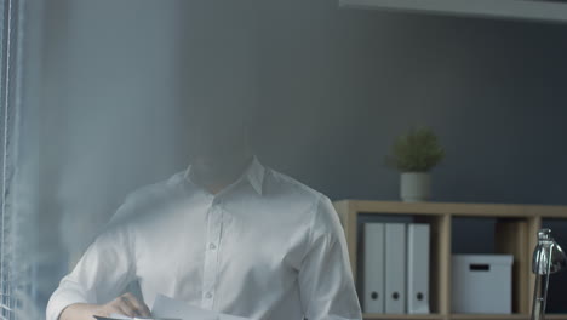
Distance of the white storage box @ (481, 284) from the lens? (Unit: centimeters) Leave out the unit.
476.5

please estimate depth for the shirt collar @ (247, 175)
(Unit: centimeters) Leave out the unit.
253.5

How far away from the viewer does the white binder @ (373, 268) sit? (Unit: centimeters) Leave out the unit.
454.8

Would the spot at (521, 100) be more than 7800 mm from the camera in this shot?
No

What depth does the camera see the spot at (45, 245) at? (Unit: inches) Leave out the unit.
89.6

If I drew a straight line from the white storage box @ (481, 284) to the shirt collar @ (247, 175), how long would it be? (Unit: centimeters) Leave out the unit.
242.4

